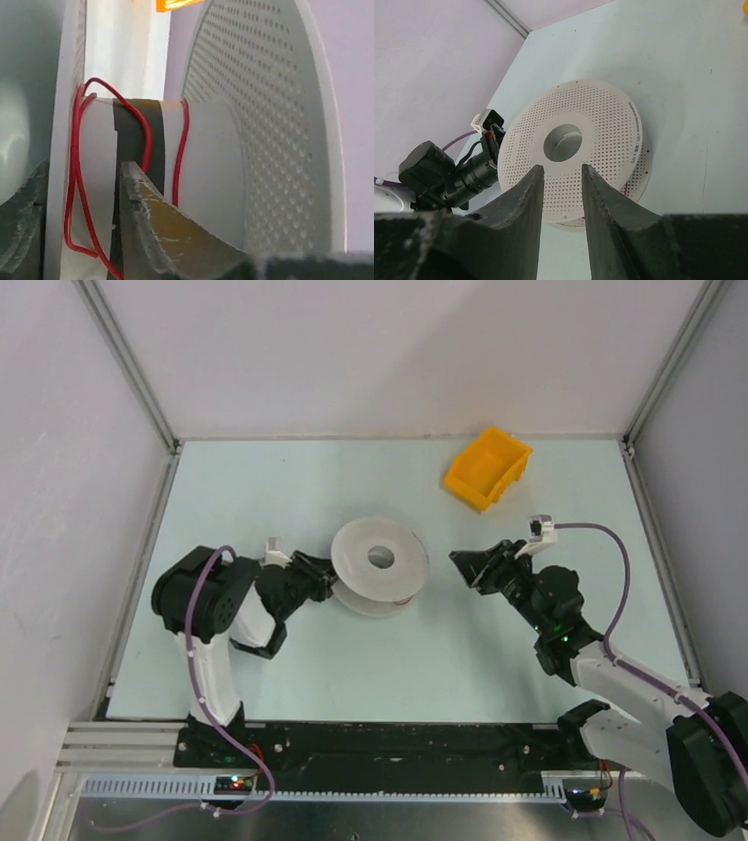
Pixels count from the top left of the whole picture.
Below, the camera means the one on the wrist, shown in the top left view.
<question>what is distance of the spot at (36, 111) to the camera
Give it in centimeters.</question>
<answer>approximately 21.3 centimeters</answer>
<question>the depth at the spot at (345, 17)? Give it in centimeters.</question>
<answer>approximately 85.3 centimeters</answer>
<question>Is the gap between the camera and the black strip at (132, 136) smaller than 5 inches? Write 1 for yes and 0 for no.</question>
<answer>0</answer>
